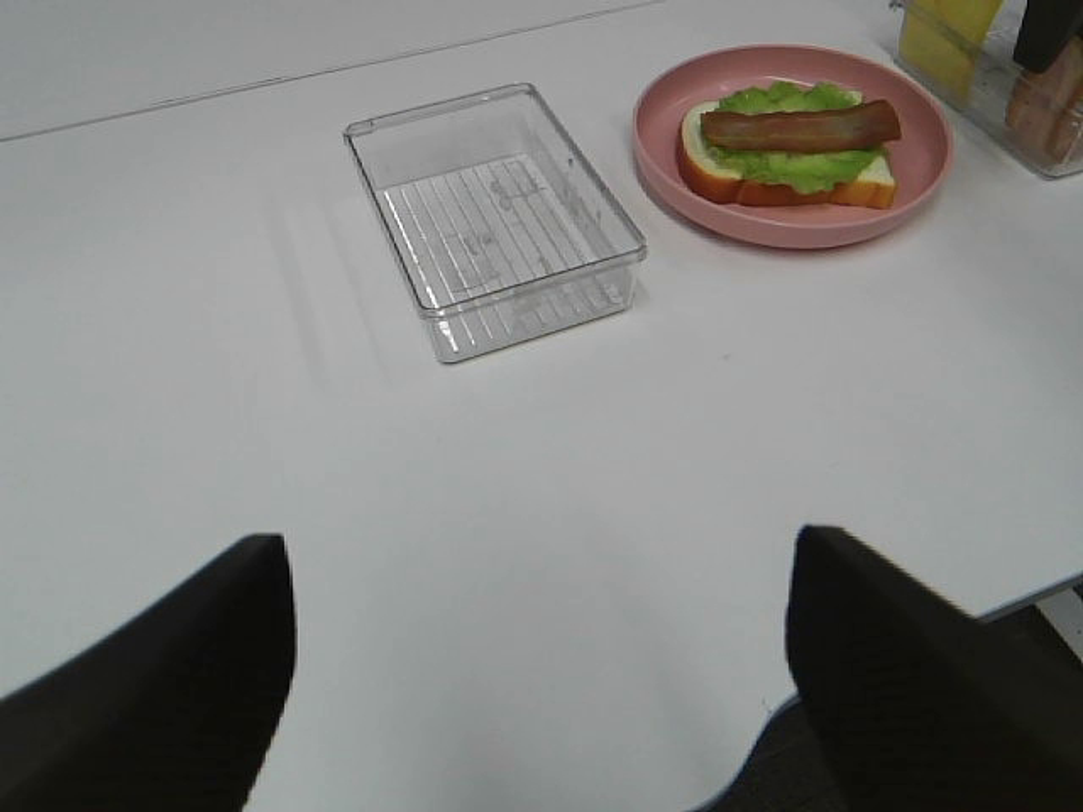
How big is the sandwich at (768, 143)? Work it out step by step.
Actual size: about 13.2 cm
Opposite edges: (679, 142), (884, 145)
Size in the image = sqrt((884 - 679)^2 + (145 - 142)^2) = 205 px
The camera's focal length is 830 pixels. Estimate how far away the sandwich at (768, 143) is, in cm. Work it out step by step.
Depth = focal length * actual size / size in the image = 830 * 13.2 / 205 = 53.4 cm
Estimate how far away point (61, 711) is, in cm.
7.4
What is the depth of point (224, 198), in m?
0.58
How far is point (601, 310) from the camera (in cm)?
49.2
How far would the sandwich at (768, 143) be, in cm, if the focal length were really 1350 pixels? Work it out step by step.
Depth = focal length * actual size / size in the image = 1350 * 13.2 / 205 = 86.9 cm
